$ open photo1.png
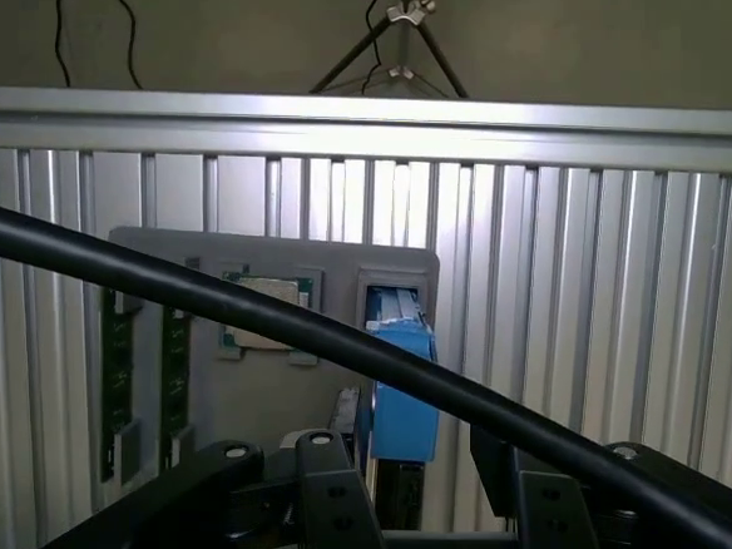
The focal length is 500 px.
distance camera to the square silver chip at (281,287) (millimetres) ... 292
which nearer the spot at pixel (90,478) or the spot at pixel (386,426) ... spot at pixel (386,426)
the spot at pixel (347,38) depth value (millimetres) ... 1130
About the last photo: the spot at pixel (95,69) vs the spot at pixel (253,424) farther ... spot at pixel (95,69)
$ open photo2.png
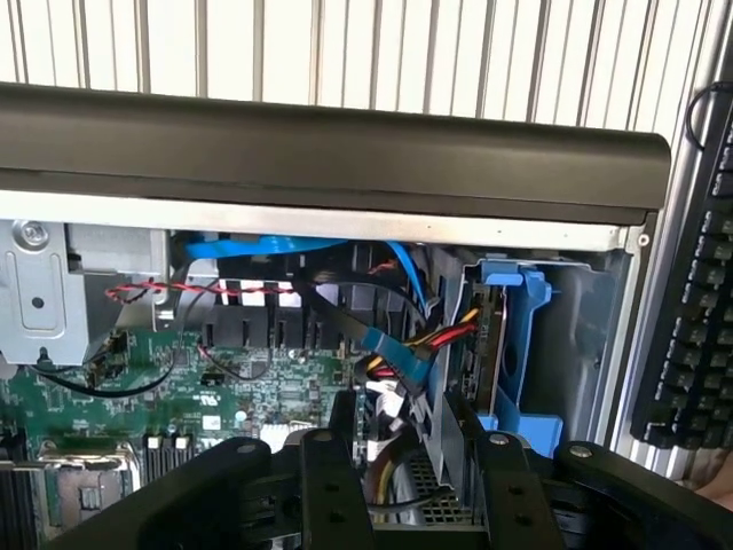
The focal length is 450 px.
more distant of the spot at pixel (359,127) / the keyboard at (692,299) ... keyboard at (692,299)
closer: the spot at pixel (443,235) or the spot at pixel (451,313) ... spot at pixel (443,235)
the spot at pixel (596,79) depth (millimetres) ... 337
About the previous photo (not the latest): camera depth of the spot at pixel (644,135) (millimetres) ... 298
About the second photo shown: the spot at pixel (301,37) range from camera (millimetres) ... 318
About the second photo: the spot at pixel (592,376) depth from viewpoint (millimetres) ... 216
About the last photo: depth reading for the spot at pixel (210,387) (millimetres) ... 348
